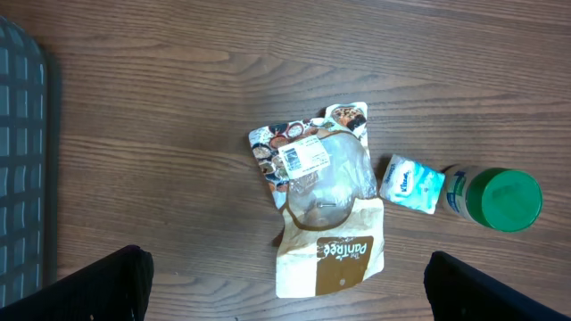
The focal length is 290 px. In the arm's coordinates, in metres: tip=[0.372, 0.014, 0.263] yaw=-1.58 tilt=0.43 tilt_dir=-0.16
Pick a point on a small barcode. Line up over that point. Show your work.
Small barcode: at (294, 164)
Going straight down, the gripper lands at: (272, 183)
Gap right in the picture ≈ 0.024 m
Gap up in the picture ≈ 0.023 m
Picture right, in the arm's axes = (cos(yaw), sin(yaw)) = (cos(-1.58), sin(-1.58)) = (-0.009, -1.000)
Picture up, in the arm's axes = (-sin(yaw), cos(yaw)) = (1.000, -0.009)
Move = gap right × picture right + gap up × picture up = 0.024 × (-0.009, -1.000) + 0.023 × (1.000, -0.009) = (0.023, -0.024) m
New position = tip + move = (0.372, 0.014) + (0.023, -0.024) = (0.395, -0.010) m
Distance to move = √(0.023² + (-0.024)²) = 0.033 m
Lined up before the move (within 0.02 m)? 0.033 ≥ 0.02, so no
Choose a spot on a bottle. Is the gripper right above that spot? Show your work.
Bottle: at (492, 195)
Going straight down, the gripper lands at: (272, 183)
Gap right in the picture ≈ 0.224 m
Gap up in the picture ≈ -0.006 m
Picture right, in the arm's axes = (cos(yaw), sin(yaw)) = (cos(-1.58), sin(-1.58)) = (-0.009, -1.000)
Picture up, in the arm's axes = (-sin(yaw), cos(yaw)) = (1.000, -0.009)
Move = gap right × picture right + gap up × picture up = 0.224 × (-0.009, -1.000) + (-0.006) × (1.000, -0.009) = (-0.008, -0.224) m
New position = tip + move = (0.372, 0.014) + (-0.008, -0.224) = (0.364, -0.210) m
Distance to move = √((-0.008)² + (-0.224)²) = 0.224 m
Lined up (within 0.02 m)? 0.224 ≥ 0.02, so no
